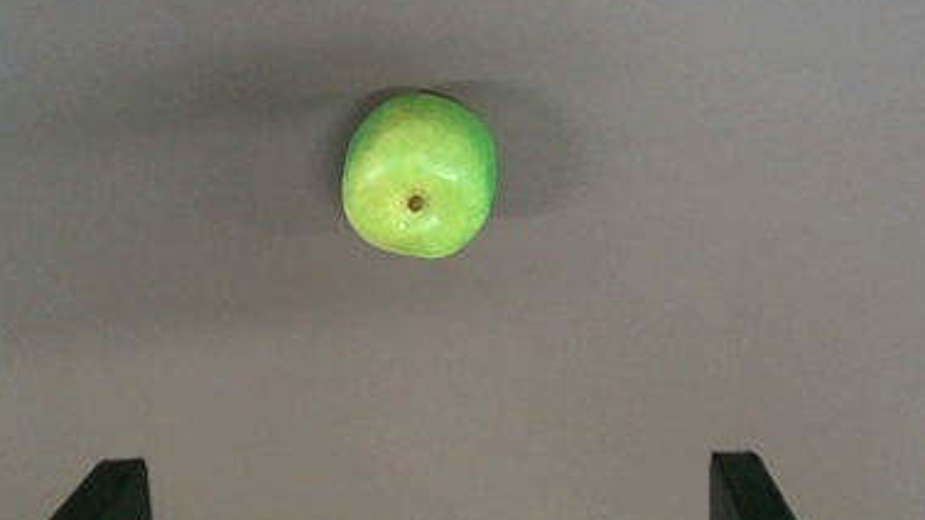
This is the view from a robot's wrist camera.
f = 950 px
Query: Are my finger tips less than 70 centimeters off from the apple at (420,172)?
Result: yes
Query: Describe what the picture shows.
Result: A round fruit that looks like a green apple sits on a plain grey surface, with the tips of two dark gripper fingers visible at the bottom corners.
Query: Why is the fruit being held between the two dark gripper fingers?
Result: The fruit isn't being held; it is resting on the surface beyond the gripper fingers.
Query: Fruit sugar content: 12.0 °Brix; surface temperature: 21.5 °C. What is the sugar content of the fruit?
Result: 12.0 °Brix
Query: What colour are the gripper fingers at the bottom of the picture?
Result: The gripper fingers are black.
